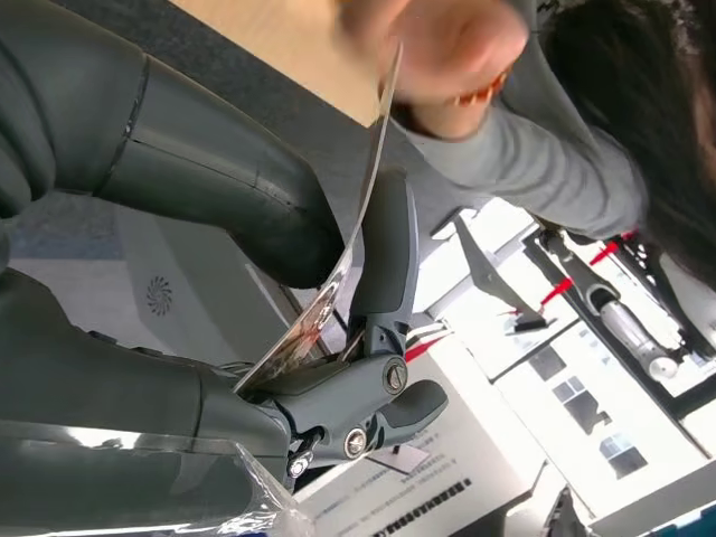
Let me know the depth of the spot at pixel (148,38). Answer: Roughly 1.10 m
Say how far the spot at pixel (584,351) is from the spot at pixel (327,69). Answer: Roughly 5.07 m
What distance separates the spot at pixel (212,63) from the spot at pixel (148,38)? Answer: Roughly 0.20 m
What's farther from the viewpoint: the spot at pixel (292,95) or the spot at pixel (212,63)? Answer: The spot at pixel (292,95)
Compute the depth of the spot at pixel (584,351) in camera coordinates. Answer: Roughly 4.87 m
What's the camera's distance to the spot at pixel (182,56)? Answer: Roughly 1.21 m
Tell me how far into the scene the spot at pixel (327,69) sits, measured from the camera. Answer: Roughly 0.46 m
